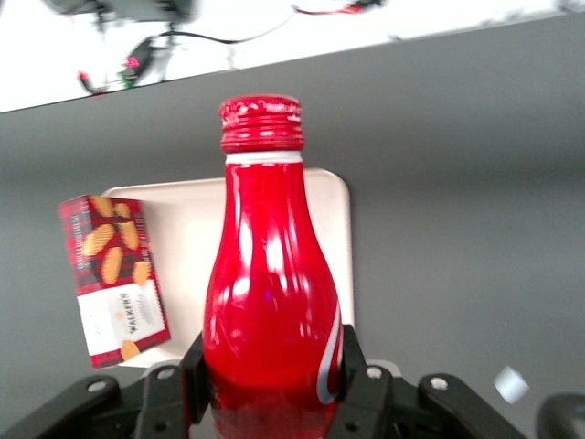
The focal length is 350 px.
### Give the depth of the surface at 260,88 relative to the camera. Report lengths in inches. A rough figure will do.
The camera sees the surface at 260,88 at a depth of 20 inches.

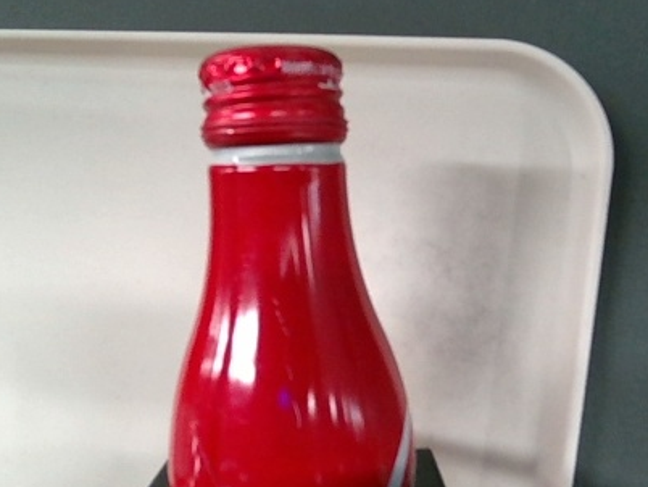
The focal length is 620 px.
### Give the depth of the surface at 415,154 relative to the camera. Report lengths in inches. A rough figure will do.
The camera sees the surface at 415,154 at a depth of 8 inches.

